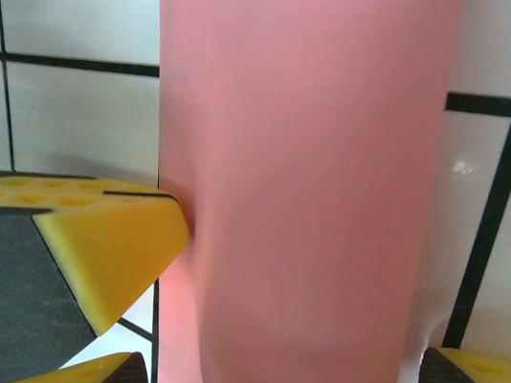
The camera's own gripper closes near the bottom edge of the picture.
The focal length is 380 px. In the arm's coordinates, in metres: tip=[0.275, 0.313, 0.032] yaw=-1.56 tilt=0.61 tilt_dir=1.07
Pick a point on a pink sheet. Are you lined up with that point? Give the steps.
Pink sheet: pixel (301, 105)
Spot straight below the gripper: (318, 337)
Gap right in the image ≈ -0.003 m
Gap up in the image ≈ 0.065 m
Image right, in the arm's axes = (cos(yaw), sin(yaw)) = (cos(-1.56), sin(-1.56)) = (0.011, -1.000)
Image up, in the arm's axes = (-sin(yaw), cos(yaw)) = (1.000, 0.011)
Move = gap right × image right + gap up × image up = -0.003 × (0.011, -1.000) + 0.065 × (1.000, 0.011) = (0.065, 0.004) m
Goal = tip + move = (0.275, 0.313) + (0.065, 0.004) = (0.340, 0.317) m
Length of the move = √(0.065² + 0.004²) = 0.065 m
Lined up (within 0.02 m)? 0.065 ≥ 0.02, so no
